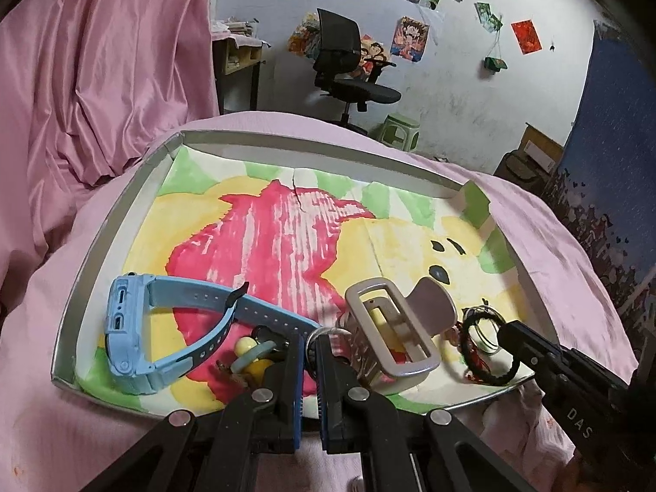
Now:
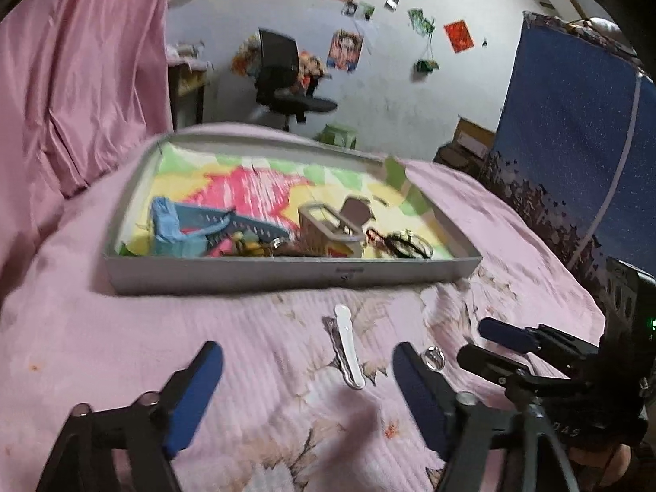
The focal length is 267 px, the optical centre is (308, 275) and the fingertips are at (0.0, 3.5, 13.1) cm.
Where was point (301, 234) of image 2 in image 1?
[347, 325]
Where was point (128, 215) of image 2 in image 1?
[103, 271]
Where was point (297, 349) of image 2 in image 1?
out of view
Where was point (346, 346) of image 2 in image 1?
out of view
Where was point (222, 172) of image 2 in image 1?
[249, 192]
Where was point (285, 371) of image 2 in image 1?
out of view
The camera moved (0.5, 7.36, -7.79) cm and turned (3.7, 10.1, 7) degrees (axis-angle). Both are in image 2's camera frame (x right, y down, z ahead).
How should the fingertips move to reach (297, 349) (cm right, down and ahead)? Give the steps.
Same point in image 1: out of view, so can't triangulate
Depth by eye ≈ 14.2 cm
Right of the camera ≈ -0.6 cm
Down from the camera ≈ 4.1 cm
From the fingertips = (right, down, depth) − fingertips = (-0.6, 4.1, 14.2) − (0.0, 3.5, 13.1) = (-0.6, 0.6, 1.1) cm
Between the fingers? maybe
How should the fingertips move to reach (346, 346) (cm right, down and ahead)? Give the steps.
Same point in image 1: out of view, so can't triangulate
Depth by eye ≈ 15.1 cm
Right of the camera ≈ 2.2 cm
Down from the camera ≈ 4.2 cm
From the fingertips = (right, down, depth) − fingertips = (2.2, 4.2, 15.1) − (0.0, 3.5, 13.1) = (2.2, 0.7, 2.0) cm
Between the fingers? no
